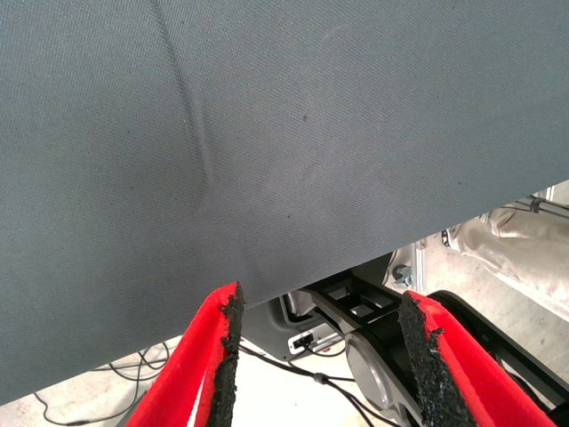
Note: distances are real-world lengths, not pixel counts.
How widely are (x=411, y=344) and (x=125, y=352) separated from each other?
5.01 inches

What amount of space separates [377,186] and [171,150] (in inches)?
3.98

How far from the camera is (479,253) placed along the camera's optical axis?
1150mm

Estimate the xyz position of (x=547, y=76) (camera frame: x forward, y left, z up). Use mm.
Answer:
(197, -148, 81)

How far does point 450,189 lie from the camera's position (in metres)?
0.20

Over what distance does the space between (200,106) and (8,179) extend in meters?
0.07

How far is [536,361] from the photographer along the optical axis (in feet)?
1.35

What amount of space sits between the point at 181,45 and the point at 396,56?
0.10 meters

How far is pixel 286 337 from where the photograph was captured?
2.859 feet

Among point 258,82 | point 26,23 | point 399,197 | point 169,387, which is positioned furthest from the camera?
point 399,197

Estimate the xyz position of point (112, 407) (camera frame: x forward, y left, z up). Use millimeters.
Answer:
(1046, 545, -583)

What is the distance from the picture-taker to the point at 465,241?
1.20m

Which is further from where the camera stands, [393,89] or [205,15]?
[393,89]

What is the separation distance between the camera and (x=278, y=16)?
134mm

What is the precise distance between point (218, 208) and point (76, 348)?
0.09 meters

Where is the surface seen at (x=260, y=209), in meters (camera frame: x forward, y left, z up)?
(0.158, 0.013, 0.003)

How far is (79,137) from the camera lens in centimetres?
12.3

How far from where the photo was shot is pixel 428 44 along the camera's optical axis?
163 millimetres

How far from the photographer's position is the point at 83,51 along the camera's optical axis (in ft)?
0.38

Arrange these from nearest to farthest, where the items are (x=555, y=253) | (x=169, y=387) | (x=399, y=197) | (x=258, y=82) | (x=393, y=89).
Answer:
(x=169, y=387), (x=258, y=82), (x=393, y=89), (x=399, y=197), (x=555, y=253)

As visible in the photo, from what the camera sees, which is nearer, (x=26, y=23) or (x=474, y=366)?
(x=474, y=366)

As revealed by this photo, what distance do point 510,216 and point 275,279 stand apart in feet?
3.97

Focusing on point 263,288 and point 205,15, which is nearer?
point 205,15
